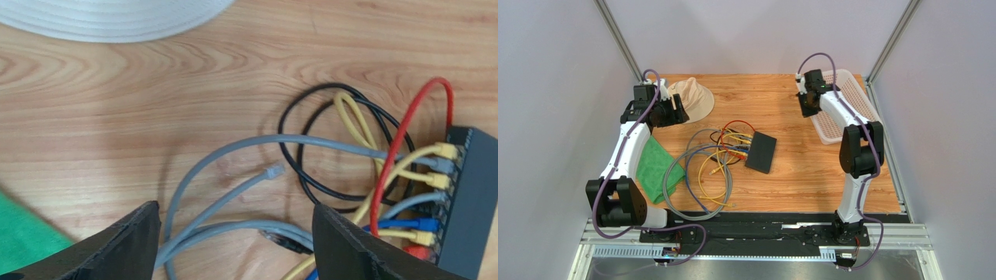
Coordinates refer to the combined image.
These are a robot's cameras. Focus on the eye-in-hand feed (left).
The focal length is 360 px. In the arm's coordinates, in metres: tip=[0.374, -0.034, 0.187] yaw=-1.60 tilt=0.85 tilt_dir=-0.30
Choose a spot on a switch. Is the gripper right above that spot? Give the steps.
Switch: at (474, 204)
Spot straight below the gripper: (178, 175)
Gap right in the image ≈ 0.307 m
Gap up in the image ≈ -0.034 m
Image right, in the arm's axes = (cos(yaw), sin(yaw)) = (cos(-1.60), sin(-1.60)) = (-0.029, -1.000)
Image up, in the arm's axes = (-sin(yaw), cos(yaw)) = (1.000, -0.029)
Move = gap right · image right + gap up · image up = 0.307 · (-0.029, -1.000) + (-0.034) · (1.000, -0.029) = (-0.043, -0.306) m
New position = tip + move = (0.374, -0.034) + (-0.043, -0.306) = (0.331, -0.340) m
Length of the move = √((-0.043)² + (-0.306)²) = 0.309 m
Lined up (within 0.02 m)? 0.309 ≥ 0.02, so no
